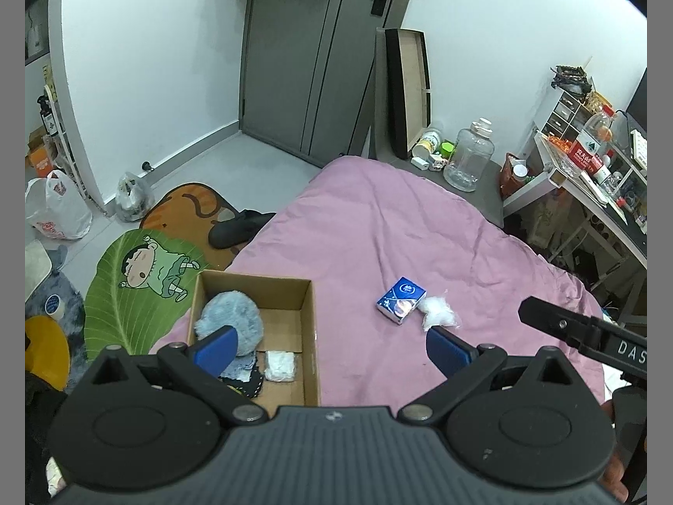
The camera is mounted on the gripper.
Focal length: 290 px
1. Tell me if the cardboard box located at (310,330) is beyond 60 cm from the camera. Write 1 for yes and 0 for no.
0
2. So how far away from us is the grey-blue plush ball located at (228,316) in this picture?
Maybe 31.5 cm.
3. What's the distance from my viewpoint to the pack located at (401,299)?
45.3 cm from the camera.
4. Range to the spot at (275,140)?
Its depth is about 146.8 cm.
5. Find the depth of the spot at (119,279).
83.9 cm or so.
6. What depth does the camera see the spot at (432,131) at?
89.0 cm or so.
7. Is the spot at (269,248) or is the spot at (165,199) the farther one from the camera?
The spot at (165,199) is further.
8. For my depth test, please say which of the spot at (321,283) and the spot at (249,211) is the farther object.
Probably the spot at (249,211).
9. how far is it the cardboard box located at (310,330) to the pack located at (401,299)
About 17.4 cm apart.
